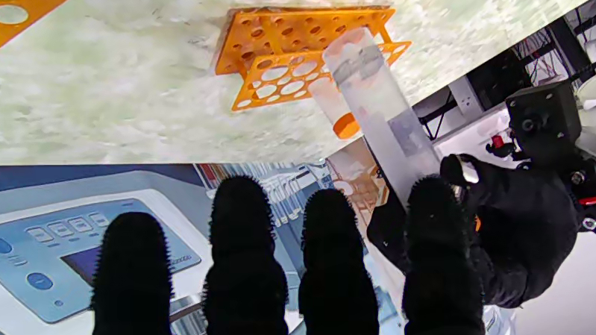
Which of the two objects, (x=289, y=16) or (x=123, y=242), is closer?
(x=123, y=242)

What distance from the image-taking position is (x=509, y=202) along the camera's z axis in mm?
208

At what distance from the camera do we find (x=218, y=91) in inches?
21.20

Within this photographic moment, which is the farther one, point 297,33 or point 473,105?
point 473,105

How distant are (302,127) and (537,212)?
1.939ft

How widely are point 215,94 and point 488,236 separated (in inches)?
16.03

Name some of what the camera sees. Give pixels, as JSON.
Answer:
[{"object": "orange rack", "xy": [303, 51]}]

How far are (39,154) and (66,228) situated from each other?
0.706 ft

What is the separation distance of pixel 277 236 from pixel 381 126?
3.228ft

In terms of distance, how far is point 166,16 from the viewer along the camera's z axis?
38.4 centimetres

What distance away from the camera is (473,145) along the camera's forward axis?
1745 mm

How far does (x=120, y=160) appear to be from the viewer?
602 millimetres

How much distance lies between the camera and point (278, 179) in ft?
4.13

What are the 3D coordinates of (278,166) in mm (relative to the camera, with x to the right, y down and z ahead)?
(-55, -2, 1273)

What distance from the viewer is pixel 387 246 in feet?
0.69

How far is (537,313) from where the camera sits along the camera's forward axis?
130.25 inches

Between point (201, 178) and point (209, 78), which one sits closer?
point (209, 78)

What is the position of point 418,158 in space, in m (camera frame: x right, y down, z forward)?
(0.061, -0.004, 0.201)
